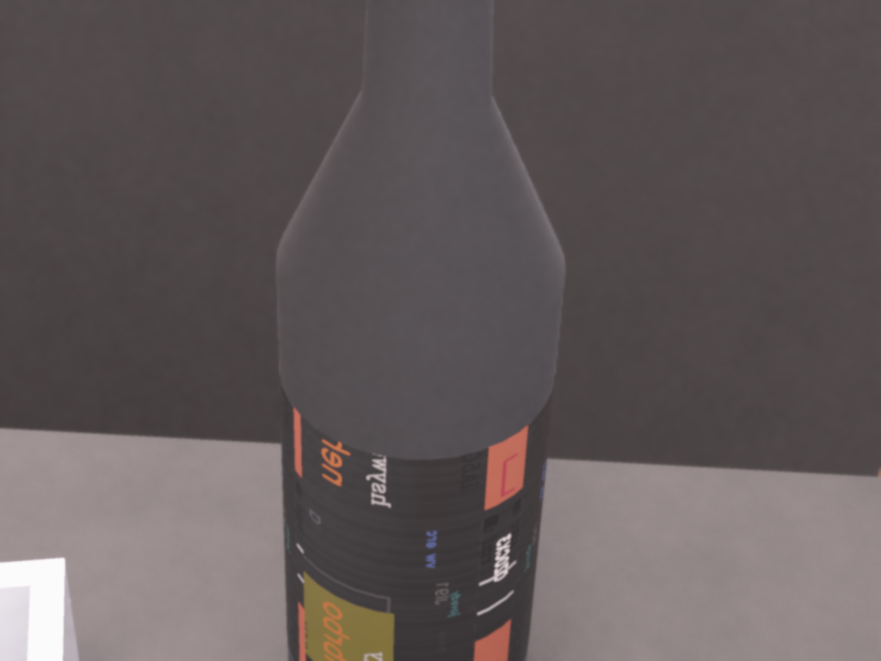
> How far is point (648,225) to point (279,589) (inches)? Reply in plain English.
A straight line from point (648,225) to point (279,589) would be 15.4in long.
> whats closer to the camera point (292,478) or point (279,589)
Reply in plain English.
Between point (279,589) and point (292,478), the nearer to the camera turns out to be point (292,478).
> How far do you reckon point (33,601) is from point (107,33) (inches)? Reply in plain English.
Point (33,601) and point (107,33) are 17.1in apart.
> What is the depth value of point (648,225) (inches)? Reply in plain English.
The estimated depth of point (648,225) from the camera is 38.0in.
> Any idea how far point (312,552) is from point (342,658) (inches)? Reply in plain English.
Measured in 3D, the distance from point (312,552) to point (342,658) is 1.5in.
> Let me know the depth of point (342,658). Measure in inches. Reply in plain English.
The estimated depth of point (342,658) from the camera is 21.1in.
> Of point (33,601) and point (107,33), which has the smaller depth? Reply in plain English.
In the comparison between point (33,601) and point (107,33), the closer to the camera is point (33,601).
